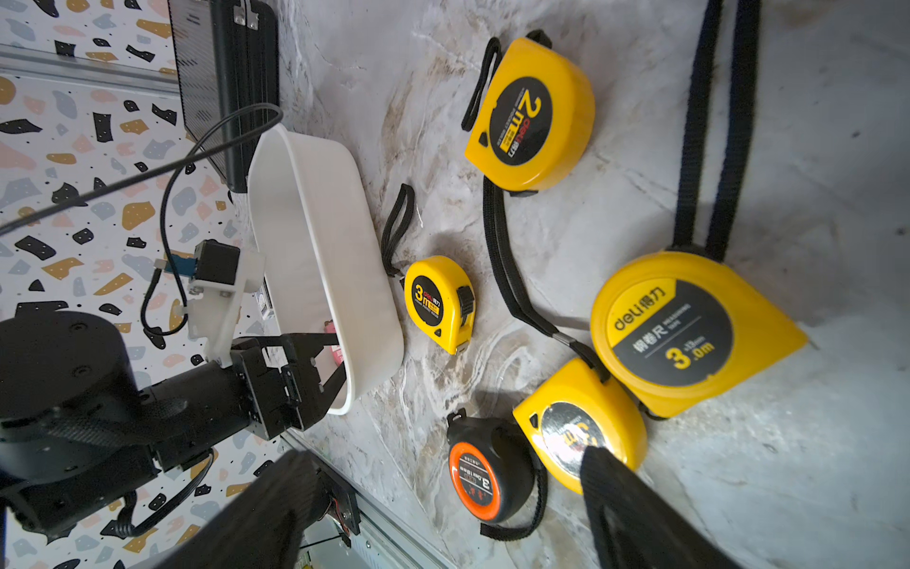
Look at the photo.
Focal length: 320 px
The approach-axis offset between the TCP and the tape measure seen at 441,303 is 12.1 centimetres.
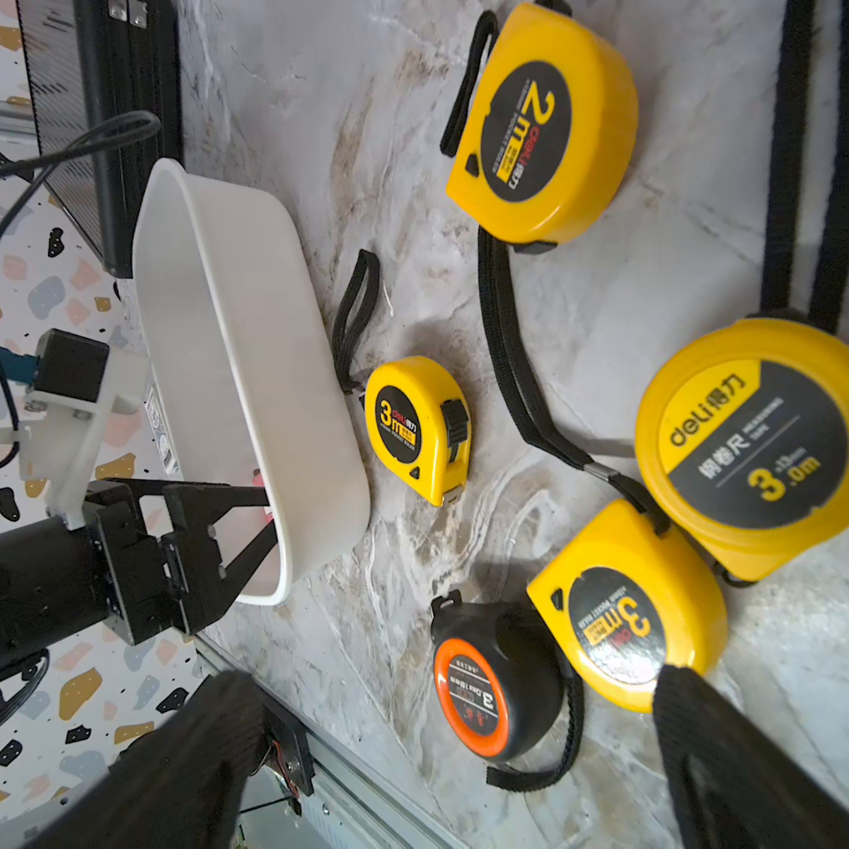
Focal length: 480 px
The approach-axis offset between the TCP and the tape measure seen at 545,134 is 9.5 centimetres.
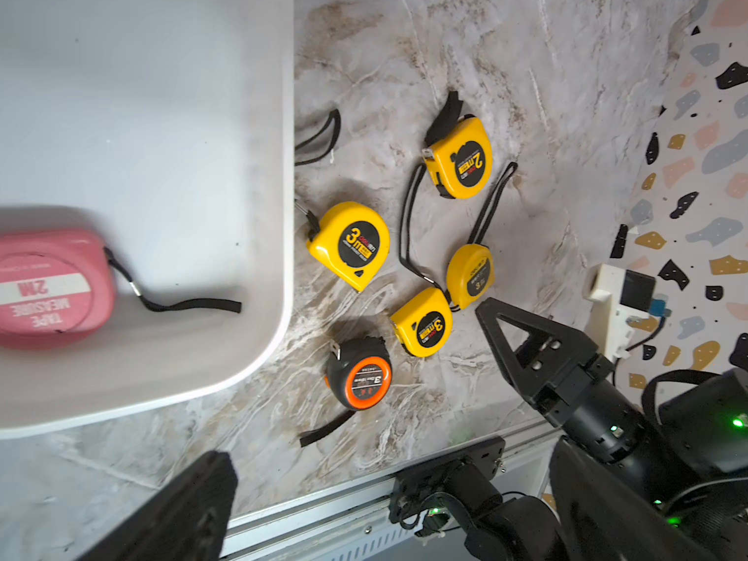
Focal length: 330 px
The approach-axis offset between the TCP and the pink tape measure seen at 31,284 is 8.3 centimetres.
